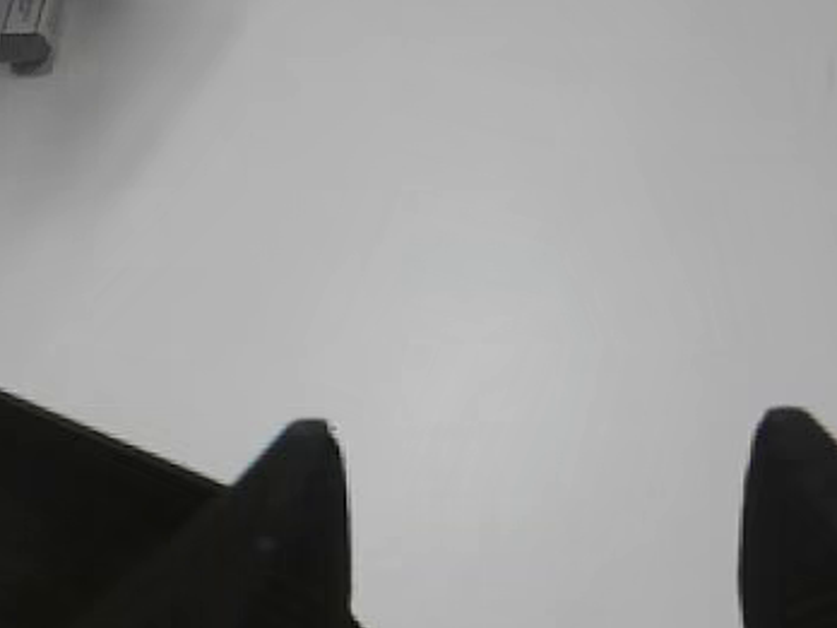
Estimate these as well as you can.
To line the gripper up with the eraser, it needs to move one hundred eighty millimetres to the left.
The remaining forward travel before the fingers are even with the eraser is three hundred thirty-three millimetres.
